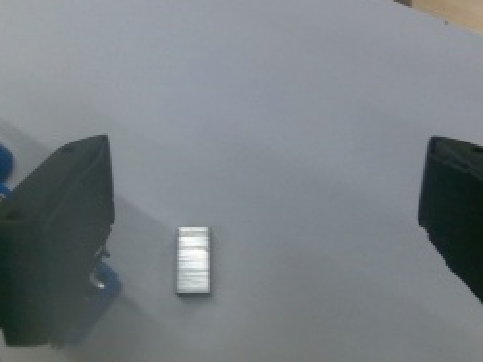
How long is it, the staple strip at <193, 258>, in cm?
2.4
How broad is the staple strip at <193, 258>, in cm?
1.2
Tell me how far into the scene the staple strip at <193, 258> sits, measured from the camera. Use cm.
15.8
